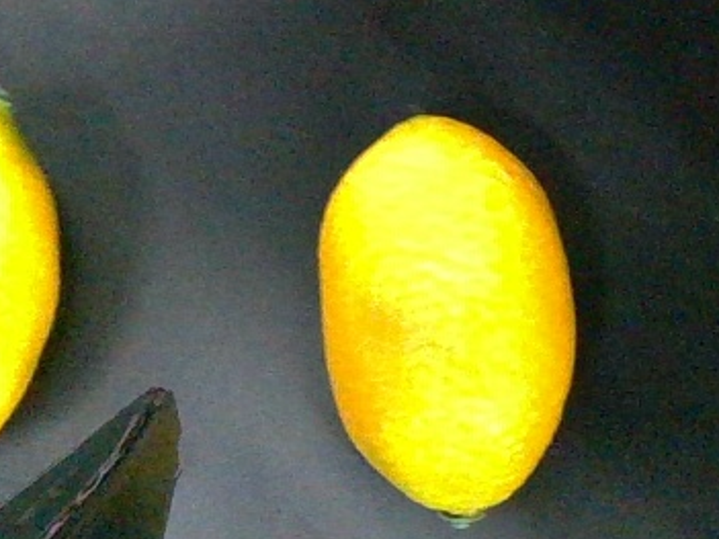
depth to the dark tabletop at x=191, y=44: 218 mm
the spot at x=220, y=89 distance from viewpoint: 215 mm
pixel of the lemon: x=449, y=316
